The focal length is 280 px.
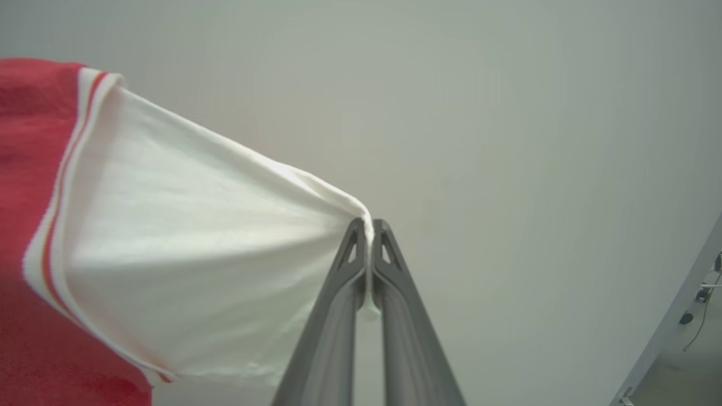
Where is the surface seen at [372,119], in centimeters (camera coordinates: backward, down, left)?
(-29.6, -8.9, -1.3)

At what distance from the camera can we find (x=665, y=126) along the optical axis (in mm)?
255

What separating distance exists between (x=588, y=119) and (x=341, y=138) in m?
0.24

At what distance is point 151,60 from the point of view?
0.938 ft

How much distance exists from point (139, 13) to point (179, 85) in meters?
0.08

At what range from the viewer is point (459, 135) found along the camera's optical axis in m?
0.28

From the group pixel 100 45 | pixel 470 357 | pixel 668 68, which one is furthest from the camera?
pixel 470 357

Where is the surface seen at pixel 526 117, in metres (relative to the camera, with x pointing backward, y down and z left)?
(-0.273, -0.085, -0.164)

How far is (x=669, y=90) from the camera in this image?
0.800 ft

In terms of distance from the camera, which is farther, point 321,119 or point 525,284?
point 525,284

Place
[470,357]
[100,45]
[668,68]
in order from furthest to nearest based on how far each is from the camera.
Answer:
[470,357]
[100,45]
[668,68]

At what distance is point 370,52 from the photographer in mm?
278

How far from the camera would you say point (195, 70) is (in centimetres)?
28.7

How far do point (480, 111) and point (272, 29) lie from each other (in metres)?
0.22

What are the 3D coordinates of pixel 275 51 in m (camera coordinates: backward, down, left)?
(-0.280, -0.155, 0.087)

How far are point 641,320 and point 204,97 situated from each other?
542mm

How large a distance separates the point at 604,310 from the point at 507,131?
24.6 centimetres

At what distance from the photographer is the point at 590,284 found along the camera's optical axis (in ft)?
1.03

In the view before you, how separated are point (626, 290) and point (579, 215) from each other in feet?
0.34

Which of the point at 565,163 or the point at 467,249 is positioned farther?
the point at 467,249

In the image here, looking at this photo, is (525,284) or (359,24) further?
(525,284)

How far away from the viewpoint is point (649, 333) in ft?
1.00

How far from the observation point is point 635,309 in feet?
1.00
